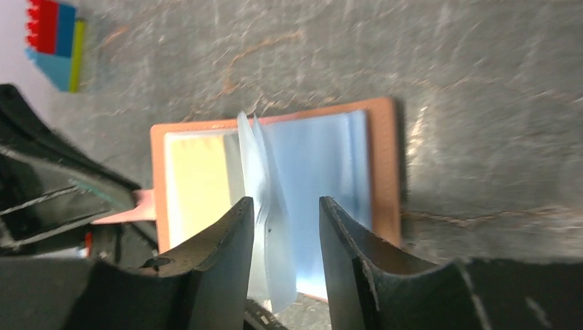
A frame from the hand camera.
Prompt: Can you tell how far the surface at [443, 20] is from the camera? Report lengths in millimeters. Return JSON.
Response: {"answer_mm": 128}

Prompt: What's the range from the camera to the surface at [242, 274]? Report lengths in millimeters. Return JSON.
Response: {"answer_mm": 104}

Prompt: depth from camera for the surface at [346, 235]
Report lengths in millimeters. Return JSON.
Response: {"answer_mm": 94}

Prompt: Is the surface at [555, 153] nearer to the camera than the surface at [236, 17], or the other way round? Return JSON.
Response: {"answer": "surface at [555, 153]"}

